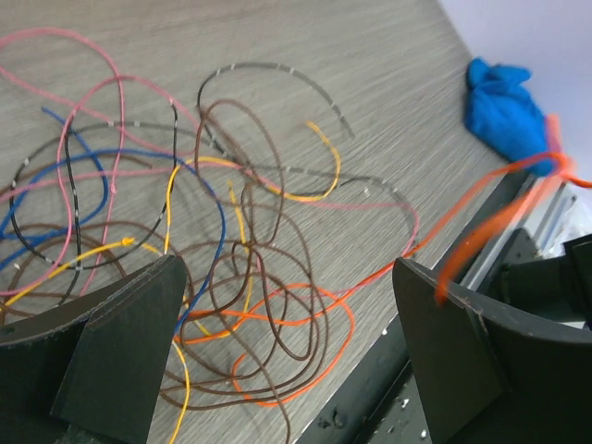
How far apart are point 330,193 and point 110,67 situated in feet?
0.58

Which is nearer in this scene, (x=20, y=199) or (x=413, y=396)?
(x=20, y=199)

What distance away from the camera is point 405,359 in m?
0.31

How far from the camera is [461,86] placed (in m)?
0.48

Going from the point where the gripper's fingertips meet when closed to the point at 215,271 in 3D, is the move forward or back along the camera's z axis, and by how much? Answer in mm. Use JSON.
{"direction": "forward", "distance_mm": 78}

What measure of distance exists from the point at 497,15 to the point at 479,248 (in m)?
0.36

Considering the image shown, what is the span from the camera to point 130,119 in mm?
225

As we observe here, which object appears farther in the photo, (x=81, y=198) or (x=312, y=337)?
(x=312, y=337)

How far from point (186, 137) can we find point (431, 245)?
0.24 m

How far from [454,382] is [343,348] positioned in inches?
6.79

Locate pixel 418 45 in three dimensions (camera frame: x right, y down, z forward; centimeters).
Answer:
(15.2, -22.3, 45.1)

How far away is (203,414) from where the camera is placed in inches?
7.82

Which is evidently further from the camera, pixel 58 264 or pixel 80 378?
pixel 58 264

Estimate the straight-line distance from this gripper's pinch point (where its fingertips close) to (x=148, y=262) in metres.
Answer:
0.10

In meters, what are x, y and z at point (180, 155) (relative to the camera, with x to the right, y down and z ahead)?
(-0.076, -0.044, 0.236)

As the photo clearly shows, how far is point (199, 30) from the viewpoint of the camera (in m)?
0.27

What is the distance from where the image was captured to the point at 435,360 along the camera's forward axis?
4.25 inches

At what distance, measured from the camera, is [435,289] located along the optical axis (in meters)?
0.11

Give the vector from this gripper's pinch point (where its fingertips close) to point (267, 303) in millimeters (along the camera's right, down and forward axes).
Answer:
(-15, 33, 84)

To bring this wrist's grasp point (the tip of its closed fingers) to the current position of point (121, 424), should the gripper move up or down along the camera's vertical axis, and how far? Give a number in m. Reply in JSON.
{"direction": "down", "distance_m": 0.035}

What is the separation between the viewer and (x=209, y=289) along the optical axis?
0.22m

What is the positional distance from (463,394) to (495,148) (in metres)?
0.46

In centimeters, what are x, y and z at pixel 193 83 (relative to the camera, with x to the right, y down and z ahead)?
(-7.4, -10.0, 25.8)

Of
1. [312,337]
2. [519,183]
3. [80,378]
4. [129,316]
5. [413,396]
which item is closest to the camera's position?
[80,378]

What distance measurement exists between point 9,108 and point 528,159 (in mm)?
535

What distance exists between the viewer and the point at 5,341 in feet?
0.20

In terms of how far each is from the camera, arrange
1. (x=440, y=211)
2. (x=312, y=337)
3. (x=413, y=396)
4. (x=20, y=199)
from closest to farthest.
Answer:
1. (x=20, y=199)
2. (x=312, y=337)
3. (x=413, y=396)
4. (x=440, y=211)
